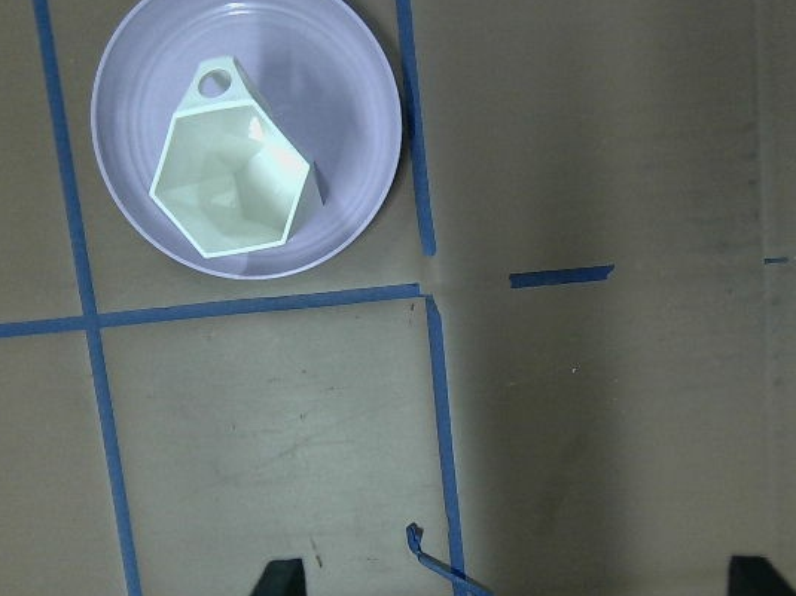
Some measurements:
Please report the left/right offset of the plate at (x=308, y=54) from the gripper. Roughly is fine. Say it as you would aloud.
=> Left by one hundred nineteen millimetres.
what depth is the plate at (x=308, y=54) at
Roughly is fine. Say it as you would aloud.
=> Four hundred sixty-three millimetres.
